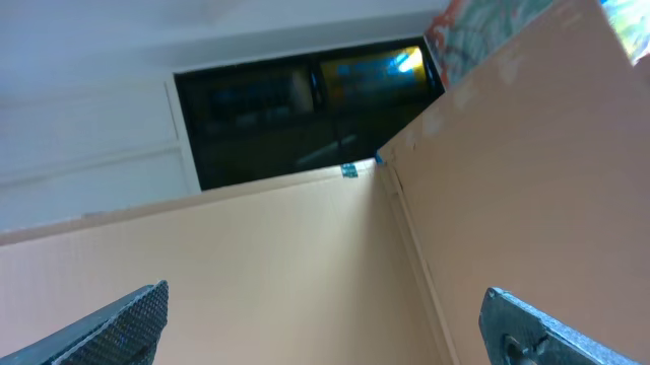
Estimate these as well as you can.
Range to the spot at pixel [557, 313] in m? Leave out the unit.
0.60
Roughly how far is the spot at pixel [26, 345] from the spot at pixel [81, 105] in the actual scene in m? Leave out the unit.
2.19
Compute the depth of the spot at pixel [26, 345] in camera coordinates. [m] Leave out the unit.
0.69
